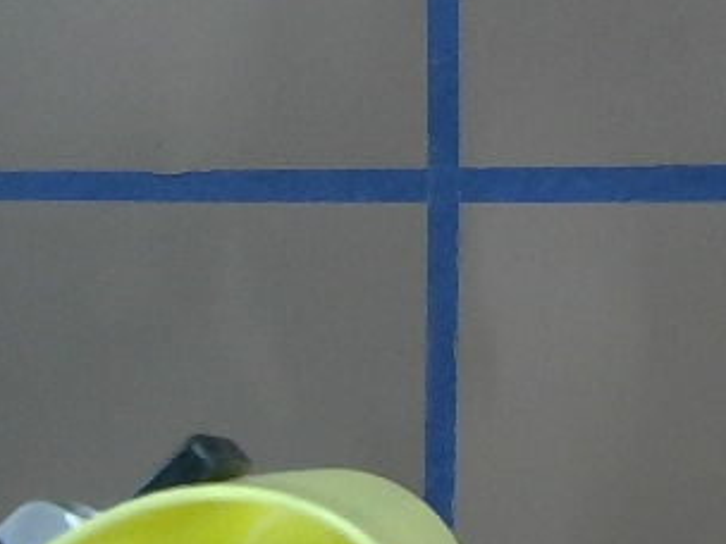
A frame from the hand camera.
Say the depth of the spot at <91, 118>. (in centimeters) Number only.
36.9
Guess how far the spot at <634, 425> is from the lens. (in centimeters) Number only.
30.2
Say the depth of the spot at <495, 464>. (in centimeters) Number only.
32.1
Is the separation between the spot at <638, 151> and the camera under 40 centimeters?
yes
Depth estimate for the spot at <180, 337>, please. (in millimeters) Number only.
353
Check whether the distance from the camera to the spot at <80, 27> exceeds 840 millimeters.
no
